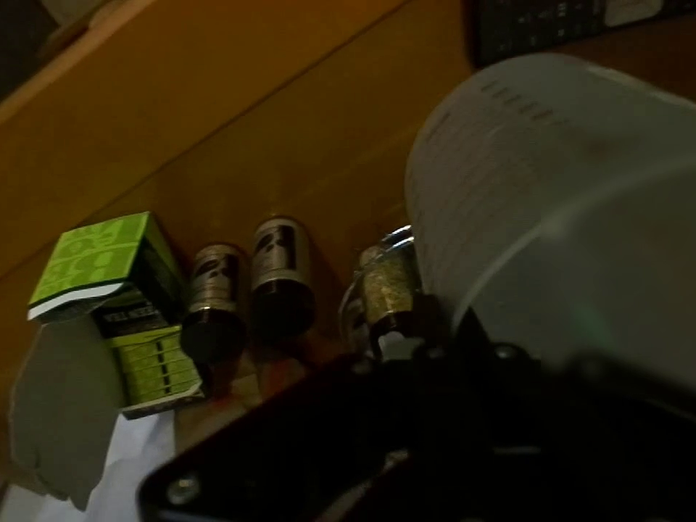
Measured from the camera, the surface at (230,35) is 332 millimeters away.
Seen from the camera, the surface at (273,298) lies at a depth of 359 millimeters.
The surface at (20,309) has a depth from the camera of 460 millimeters.
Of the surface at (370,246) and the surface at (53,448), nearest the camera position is the surface at (53,448).
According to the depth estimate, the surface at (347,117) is 375 millimeters from the camera.
